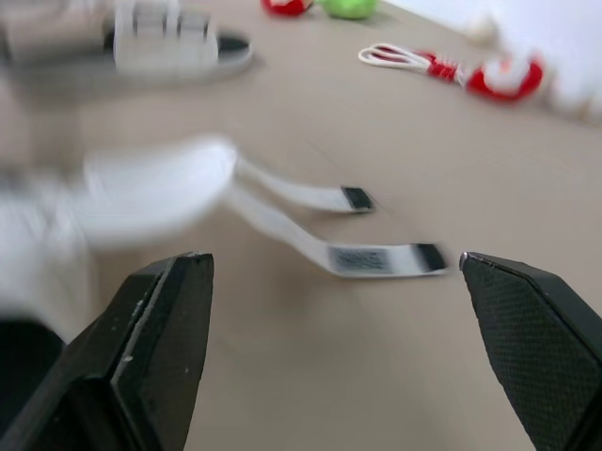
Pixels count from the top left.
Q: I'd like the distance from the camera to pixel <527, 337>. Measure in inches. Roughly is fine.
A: 3in
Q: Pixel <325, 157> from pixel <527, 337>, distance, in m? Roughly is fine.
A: 0.23m
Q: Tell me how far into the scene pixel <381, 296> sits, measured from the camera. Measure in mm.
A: 190mm
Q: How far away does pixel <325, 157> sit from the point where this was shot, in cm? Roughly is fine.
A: 29cm
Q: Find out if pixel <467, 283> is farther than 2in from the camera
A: yes
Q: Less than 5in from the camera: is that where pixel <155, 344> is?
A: yes
